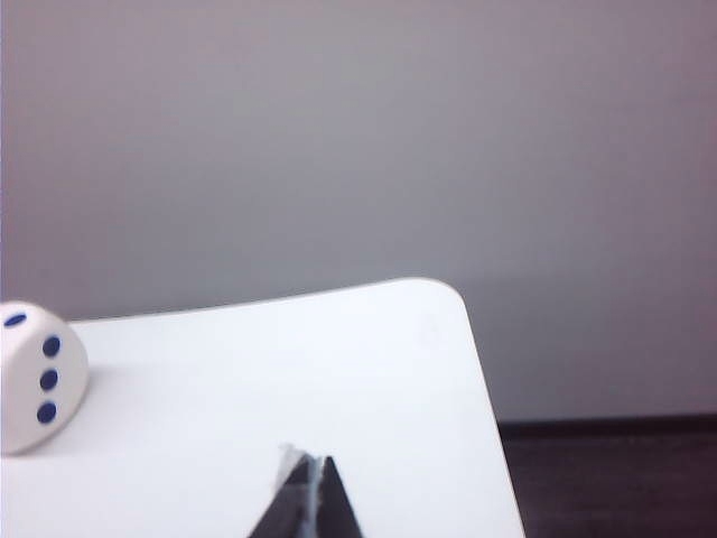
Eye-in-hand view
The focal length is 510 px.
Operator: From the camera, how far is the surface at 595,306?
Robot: About 93.4 centimeters from the camera.
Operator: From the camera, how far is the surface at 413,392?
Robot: About 39.1 centimeters from the camera.
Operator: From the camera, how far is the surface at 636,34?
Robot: About 66.7 centimeters from the camera.
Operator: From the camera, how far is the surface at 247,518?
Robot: About 31.9 centimeters from the camera.
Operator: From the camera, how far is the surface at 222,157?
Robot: About 78.9 centimeters from the camera.
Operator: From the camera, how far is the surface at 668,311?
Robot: About 93.3 centimeters from the camera.
